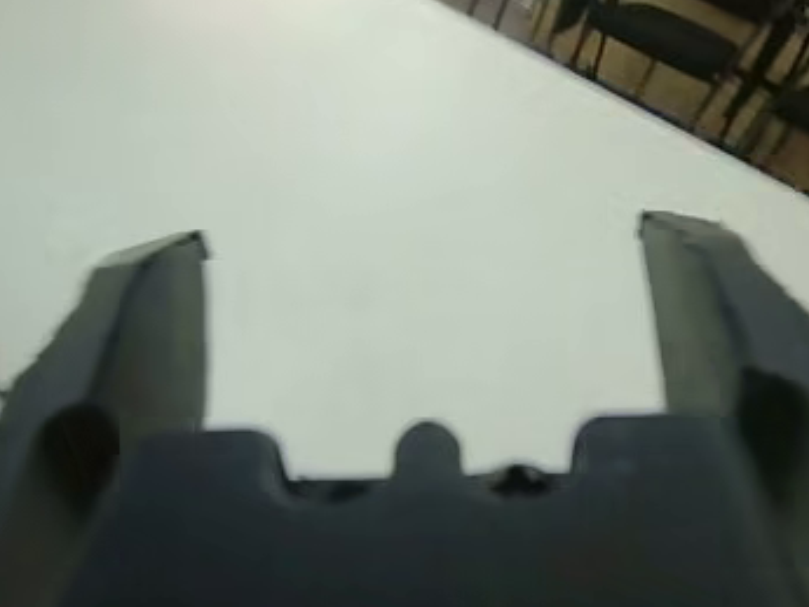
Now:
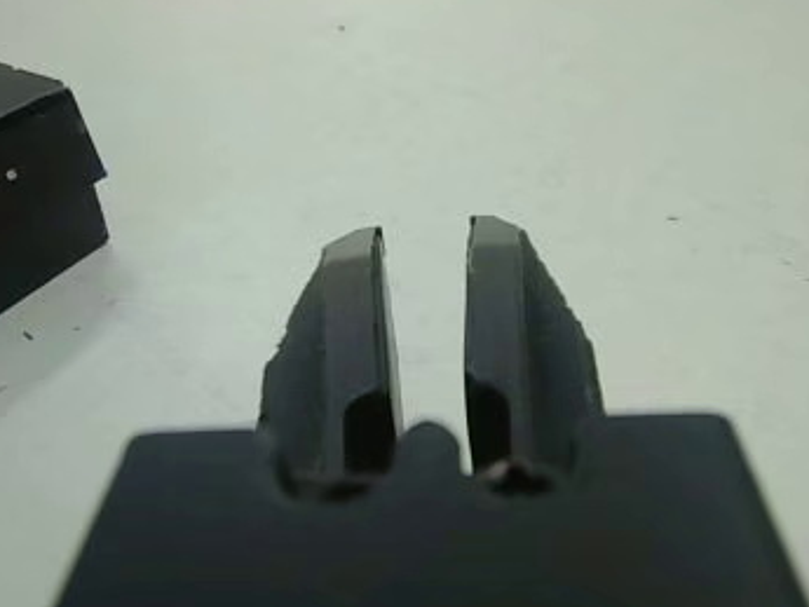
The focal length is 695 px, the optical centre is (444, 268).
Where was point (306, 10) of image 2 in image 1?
[317, 261]
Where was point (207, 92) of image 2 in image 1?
[211, 349]
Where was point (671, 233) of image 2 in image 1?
hidden
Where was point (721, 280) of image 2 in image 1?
out of view
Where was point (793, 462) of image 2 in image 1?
out of view
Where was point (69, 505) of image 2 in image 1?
out of view
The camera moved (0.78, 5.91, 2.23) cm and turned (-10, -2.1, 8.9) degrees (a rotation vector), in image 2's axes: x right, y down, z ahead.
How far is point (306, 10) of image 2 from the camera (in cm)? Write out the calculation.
Match in image 1: (317, 261)
Lens distortion: small
Corrected for the turn = (317, 261) rotated by (10, 2.1, -8.9) degrees = (332, 157)
Parallax in y = 157 - 10 = 147 px
Pixels from centre = 157 - 268 = -111 px
Depth = (focal length × move down - pixels from centre × move ahead) / parallax = (695 × 5.91 - (-111) × 2.23) / 147 = (4107.45 - (-247.53)) / 147 = 4354.98 / 147 = 29.6 cm
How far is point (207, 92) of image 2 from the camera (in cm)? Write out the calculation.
Match in image 1: (211, 349)
Lens distortion: small
Corrected for the turn = (211, 349) rotated by (10, 2.1, -8.9) degrees = (247, 260)
Parallax in y = 260 - 92 = 168 px
Pixels from centre = 260 - 268 = -8 px
Depth = (focal length × move down - pixels from centre × move ahead) / parallax = (695 × 5.91 - (-8) × 2.23) / 168 = (4107.45 - (-17.84)) / 168 = 4125.29 / 168 = 24.6 cm
